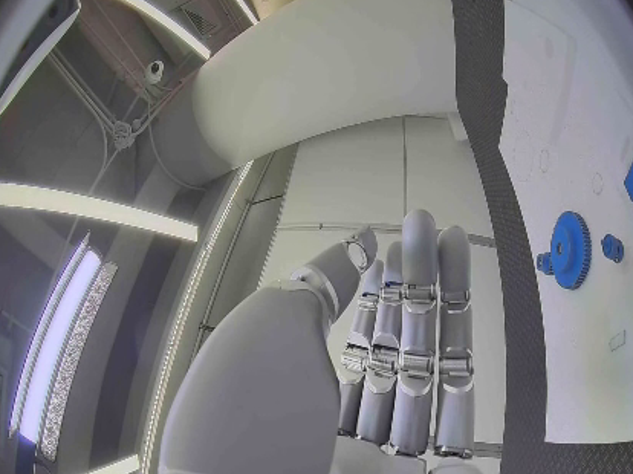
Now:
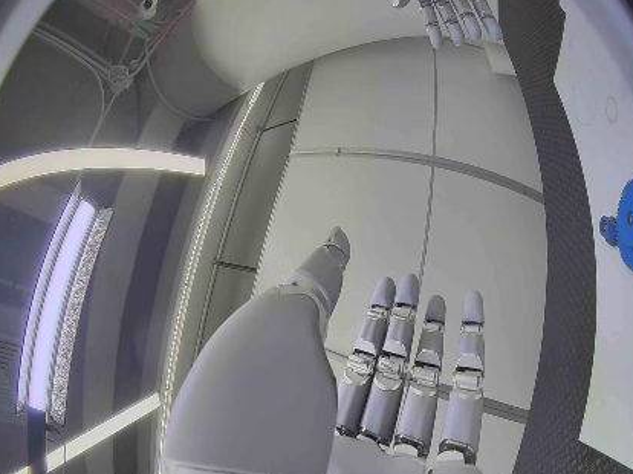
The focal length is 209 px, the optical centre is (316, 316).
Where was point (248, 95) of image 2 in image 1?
[239, 170]
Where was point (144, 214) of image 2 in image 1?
[135, 272]
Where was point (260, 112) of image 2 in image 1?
[249, 186]
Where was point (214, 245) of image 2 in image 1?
[201, 310]
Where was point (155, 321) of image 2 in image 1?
[138, 381]
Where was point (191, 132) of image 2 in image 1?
[185, 199]
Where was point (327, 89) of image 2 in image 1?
[310, 168]
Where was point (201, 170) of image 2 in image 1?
[192, 236]
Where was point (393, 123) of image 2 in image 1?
[369, 197]
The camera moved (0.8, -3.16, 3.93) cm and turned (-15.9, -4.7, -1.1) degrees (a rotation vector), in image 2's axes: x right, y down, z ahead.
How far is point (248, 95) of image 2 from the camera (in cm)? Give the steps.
Same point in image 1: (239, 170)
Lens distortion: too large to triangulate
Estimated depth ~ 128.9 cm
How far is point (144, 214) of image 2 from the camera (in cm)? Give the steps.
Same point in image 1: (135, 272)
Lens distortion: too large to triangulate
Estimated depth ~ 124.7 cm
